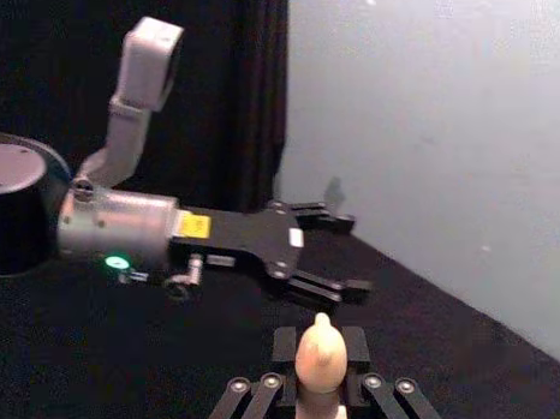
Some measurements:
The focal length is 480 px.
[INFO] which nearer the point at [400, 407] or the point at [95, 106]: the point at [400, 407]
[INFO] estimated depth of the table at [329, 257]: 27.3 inches
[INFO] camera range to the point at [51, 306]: 21.4 inches
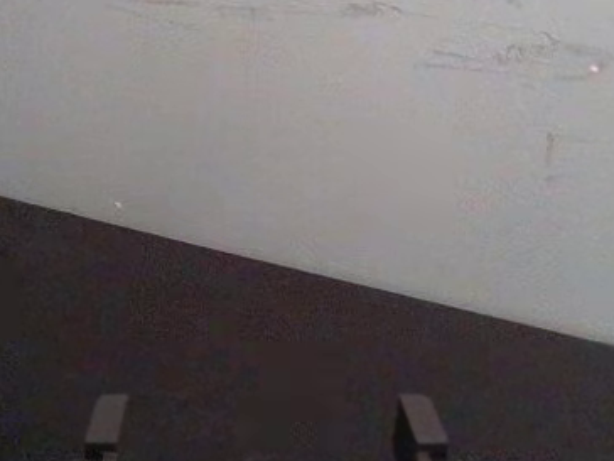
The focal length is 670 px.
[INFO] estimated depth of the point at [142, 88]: 15.9 inches
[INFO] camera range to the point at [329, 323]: 15.1 inches
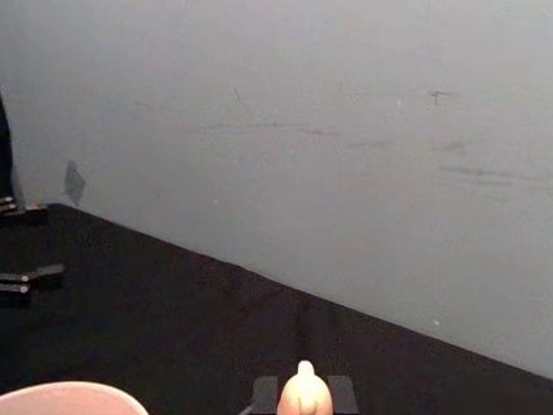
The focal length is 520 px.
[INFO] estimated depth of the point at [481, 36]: 15.1 inches
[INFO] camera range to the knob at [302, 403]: 5.3 inches
